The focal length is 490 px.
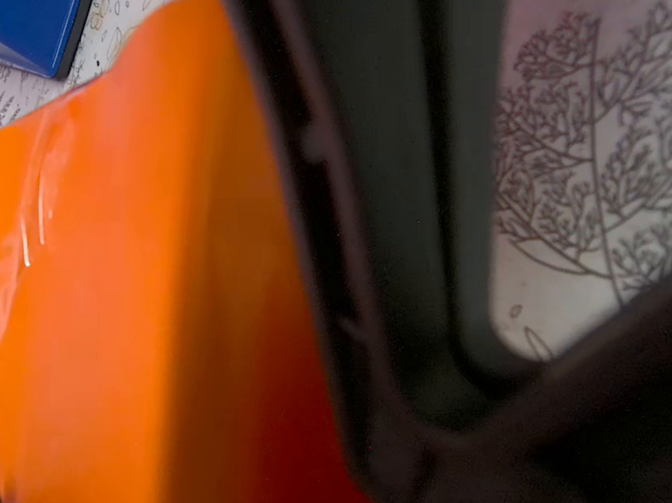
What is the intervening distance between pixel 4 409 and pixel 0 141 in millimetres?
63

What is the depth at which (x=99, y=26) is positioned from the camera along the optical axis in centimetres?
24.2

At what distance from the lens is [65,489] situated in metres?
0.069

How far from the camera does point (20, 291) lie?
0.285 feet

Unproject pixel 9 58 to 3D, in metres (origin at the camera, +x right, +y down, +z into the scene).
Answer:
(-0.186, -0.104, 0.243)

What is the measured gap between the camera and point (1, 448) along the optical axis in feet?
0.270

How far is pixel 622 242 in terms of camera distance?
114 millimetres

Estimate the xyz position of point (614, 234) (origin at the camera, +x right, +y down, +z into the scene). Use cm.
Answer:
(5.3, -0.3, 11.5)

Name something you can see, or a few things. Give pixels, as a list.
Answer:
- loose paper (144,308)

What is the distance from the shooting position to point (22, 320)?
0.085 m

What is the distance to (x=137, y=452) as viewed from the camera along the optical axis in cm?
6.1

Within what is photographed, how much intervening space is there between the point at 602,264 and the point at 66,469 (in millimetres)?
108

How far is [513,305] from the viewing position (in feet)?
0.399
